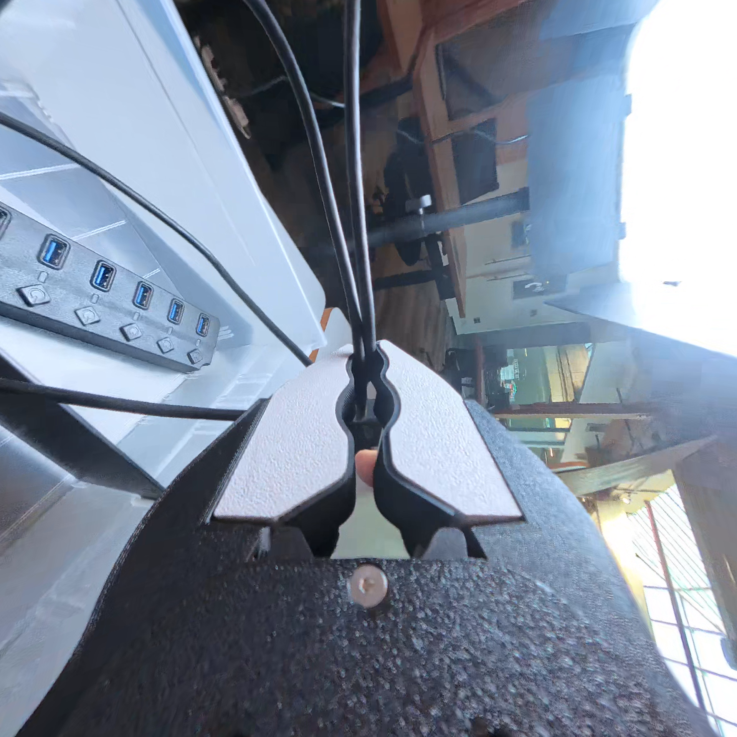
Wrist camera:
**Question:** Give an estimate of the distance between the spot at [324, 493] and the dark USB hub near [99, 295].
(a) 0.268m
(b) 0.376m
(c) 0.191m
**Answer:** (c)

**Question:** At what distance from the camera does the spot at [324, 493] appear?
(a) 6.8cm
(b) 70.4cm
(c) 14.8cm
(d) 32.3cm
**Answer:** (a)

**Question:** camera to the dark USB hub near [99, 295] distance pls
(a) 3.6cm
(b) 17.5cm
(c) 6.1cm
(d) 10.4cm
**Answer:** (b)

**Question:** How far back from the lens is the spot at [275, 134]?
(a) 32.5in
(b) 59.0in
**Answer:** (b)

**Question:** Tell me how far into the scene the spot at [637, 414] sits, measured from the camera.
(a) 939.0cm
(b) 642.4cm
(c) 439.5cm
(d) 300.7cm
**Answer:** (c)

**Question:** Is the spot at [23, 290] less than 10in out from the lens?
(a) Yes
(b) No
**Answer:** (a)

